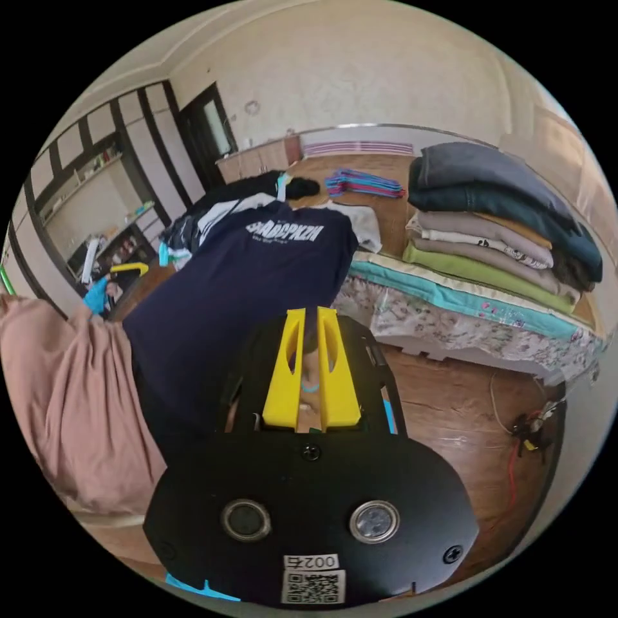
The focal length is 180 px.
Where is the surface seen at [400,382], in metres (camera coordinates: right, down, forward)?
(0.440, 0.350, 0.772)

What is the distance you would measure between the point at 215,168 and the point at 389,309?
3711 mm

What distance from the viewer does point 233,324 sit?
0.306 metres

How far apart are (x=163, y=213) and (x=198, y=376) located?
343.6 centimetres

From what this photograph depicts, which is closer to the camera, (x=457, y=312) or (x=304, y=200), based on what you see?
(x=457, y=312)

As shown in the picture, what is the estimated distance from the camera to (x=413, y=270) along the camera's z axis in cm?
40.5

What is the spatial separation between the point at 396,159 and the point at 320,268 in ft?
6.106

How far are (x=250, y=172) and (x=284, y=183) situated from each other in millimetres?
1784

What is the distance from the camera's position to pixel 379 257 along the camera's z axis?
43.5 centimetres

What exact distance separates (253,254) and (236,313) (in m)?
0.226

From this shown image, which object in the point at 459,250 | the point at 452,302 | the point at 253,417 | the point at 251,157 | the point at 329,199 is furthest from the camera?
the point at 251,157

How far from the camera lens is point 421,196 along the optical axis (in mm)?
261

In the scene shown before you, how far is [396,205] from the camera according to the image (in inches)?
23.81

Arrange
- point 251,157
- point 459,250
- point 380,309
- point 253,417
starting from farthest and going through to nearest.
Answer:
point 251,157 > point 380,309 > point 459,250 > point 253,417

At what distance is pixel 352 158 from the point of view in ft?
4.766

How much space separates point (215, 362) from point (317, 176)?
1.332 meters

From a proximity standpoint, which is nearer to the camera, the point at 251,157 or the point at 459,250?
the point at 459,250

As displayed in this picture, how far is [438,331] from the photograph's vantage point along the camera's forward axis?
1.639ft

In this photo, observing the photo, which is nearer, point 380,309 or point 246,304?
point 246,304

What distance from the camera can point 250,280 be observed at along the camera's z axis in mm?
394

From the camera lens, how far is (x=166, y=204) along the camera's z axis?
209.7 centimetres

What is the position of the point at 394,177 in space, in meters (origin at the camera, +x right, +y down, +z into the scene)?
(0.513, -0.817, 0.852)

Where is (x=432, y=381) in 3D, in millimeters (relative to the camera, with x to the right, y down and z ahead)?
(607, 350, 730)
